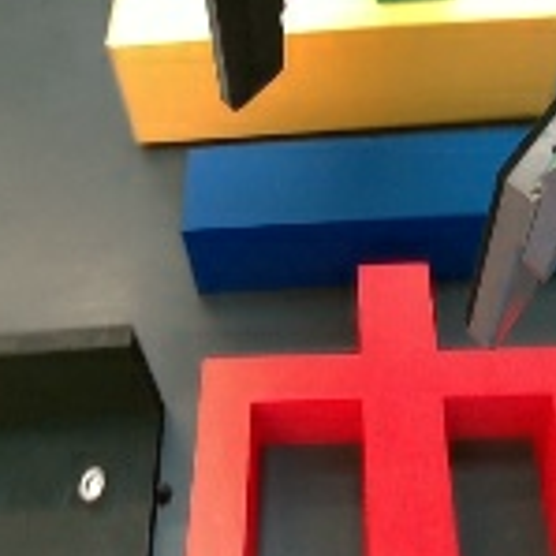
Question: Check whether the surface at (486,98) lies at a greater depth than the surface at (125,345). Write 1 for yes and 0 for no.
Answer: 1

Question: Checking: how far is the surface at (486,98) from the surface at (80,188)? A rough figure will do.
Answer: 222 millimeters

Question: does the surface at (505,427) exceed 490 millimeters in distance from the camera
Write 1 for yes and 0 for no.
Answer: 0

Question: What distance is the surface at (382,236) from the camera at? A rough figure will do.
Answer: 257 millimeters

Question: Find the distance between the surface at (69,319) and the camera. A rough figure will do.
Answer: 285 millimeters

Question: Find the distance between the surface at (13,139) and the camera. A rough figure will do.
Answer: 345 millimeters

